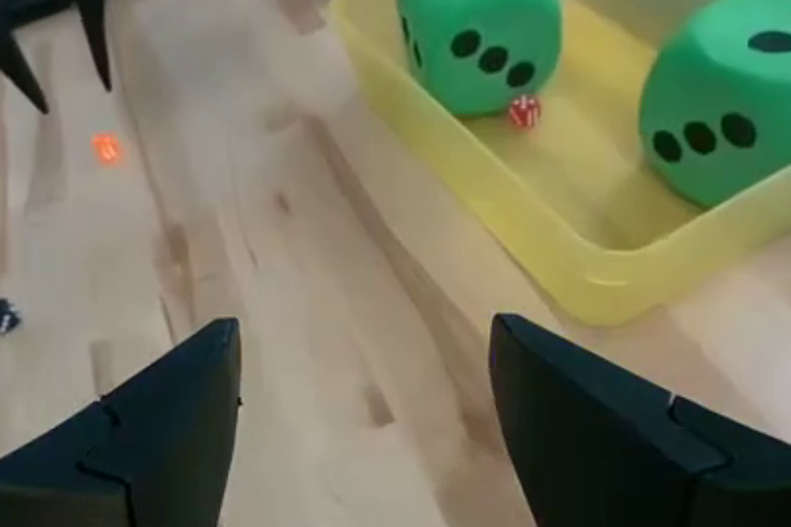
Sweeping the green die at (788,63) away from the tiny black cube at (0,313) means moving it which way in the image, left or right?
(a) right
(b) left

(a)

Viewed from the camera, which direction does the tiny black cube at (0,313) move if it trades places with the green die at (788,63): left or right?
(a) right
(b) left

(a)

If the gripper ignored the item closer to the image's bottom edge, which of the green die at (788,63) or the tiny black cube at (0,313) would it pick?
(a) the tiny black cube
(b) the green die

(b)

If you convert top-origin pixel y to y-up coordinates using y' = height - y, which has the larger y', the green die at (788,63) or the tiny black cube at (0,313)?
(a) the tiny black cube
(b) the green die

(b)

